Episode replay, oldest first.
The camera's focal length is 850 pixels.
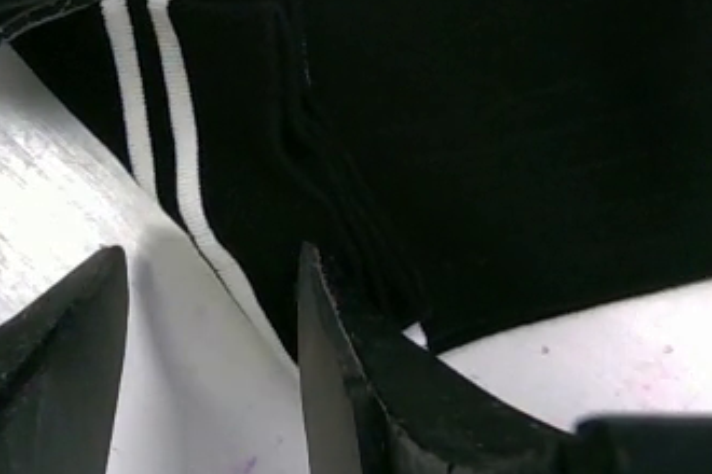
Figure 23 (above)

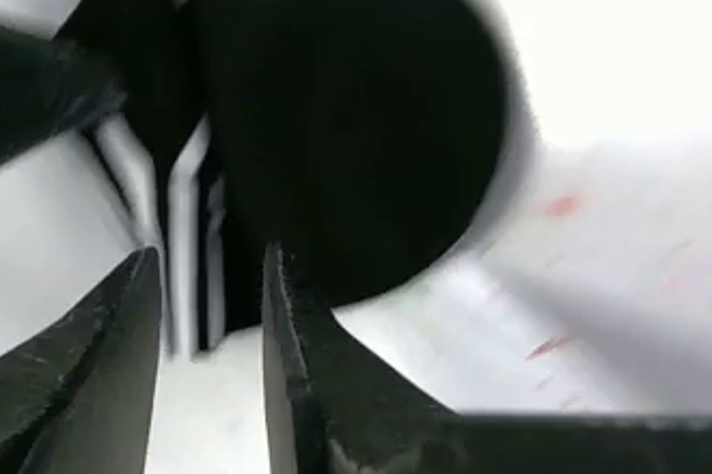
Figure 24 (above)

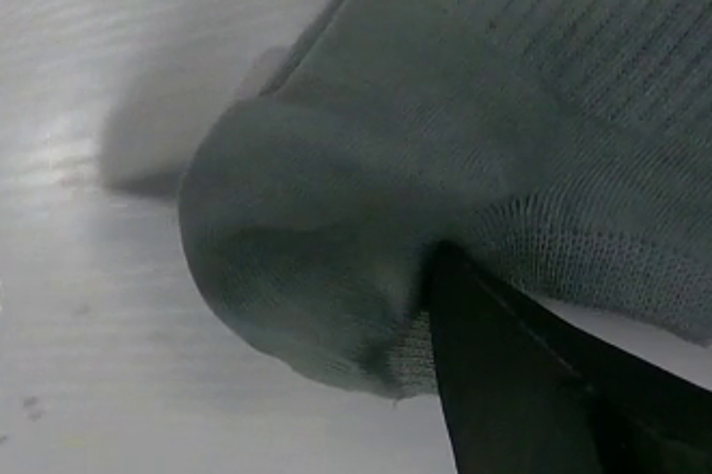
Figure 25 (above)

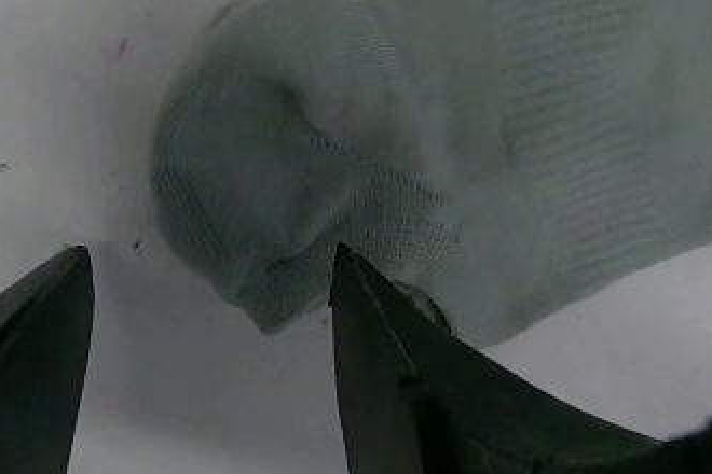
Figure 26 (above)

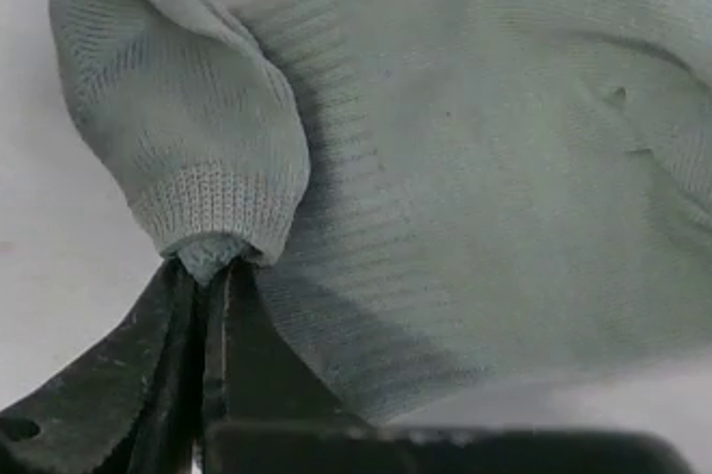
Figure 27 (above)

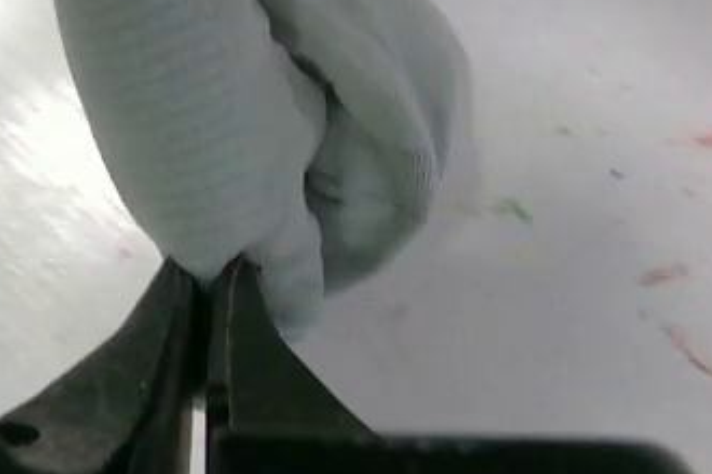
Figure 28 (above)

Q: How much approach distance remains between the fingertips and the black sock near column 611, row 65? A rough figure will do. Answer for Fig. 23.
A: 3 centimeters.
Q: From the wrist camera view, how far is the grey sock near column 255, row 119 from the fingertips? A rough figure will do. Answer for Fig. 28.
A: 3 centimeters.
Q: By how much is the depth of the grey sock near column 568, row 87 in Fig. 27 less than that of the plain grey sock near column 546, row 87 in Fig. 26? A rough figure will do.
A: 4 centimeters.
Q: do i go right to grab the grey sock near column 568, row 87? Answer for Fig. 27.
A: Yes.
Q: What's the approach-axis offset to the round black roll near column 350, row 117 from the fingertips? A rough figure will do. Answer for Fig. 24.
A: 4 centimeters.
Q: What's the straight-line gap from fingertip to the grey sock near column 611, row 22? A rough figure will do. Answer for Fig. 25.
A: 8 centimeters.
